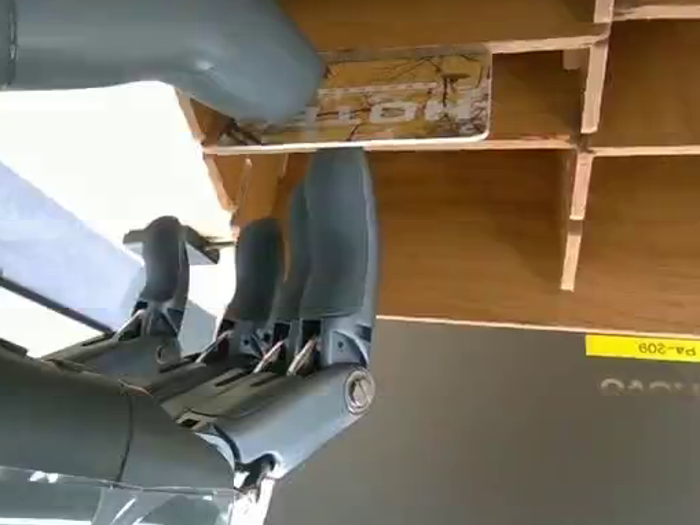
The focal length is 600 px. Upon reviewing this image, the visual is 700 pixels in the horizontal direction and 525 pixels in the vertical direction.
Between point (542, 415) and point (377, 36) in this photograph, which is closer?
point (377, 36)

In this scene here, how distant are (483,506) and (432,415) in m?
0.049

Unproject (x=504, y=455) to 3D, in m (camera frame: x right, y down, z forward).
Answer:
(0.070, 0.088, 0.274)

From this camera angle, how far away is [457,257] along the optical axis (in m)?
0.198

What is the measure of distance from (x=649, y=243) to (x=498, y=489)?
0.133 meters

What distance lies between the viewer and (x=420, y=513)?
26.4cm

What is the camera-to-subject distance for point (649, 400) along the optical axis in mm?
277

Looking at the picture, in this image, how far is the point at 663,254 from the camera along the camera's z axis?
0.185 metres

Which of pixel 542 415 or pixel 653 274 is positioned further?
pixel 542 415

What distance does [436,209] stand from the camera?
0.686 ft

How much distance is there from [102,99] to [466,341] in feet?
0.816

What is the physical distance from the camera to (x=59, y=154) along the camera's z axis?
1.332ft

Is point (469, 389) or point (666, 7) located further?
point (469, 389)

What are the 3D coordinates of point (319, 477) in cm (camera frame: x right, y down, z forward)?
(-1.5, 10.4, 28.5)

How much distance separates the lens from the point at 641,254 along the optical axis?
7.34 inches

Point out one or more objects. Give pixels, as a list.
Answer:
- yellow printed card (407,98)

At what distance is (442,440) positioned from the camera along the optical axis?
0.285 metres

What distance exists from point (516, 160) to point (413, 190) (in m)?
0.037
